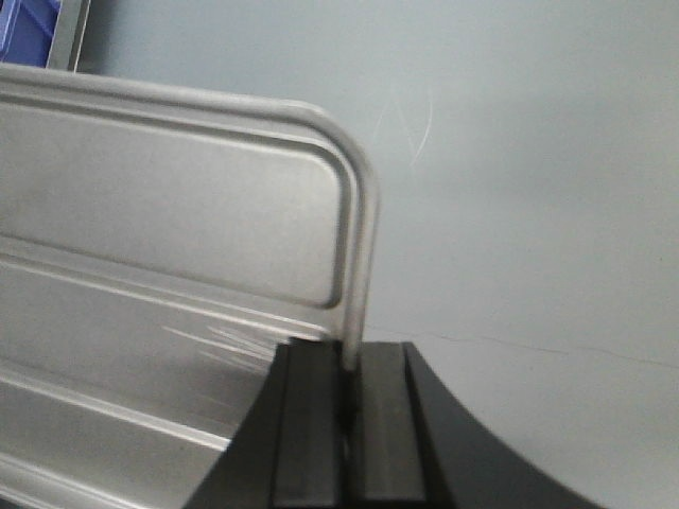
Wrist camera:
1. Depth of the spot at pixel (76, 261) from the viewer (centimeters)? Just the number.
13.8
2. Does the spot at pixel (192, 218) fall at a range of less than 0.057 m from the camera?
no
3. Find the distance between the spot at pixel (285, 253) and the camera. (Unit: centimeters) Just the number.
12.3
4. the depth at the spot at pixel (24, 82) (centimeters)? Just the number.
13.0
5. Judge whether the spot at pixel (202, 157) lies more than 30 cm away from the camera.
no
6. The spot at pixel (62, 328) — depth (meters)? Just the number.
0.143
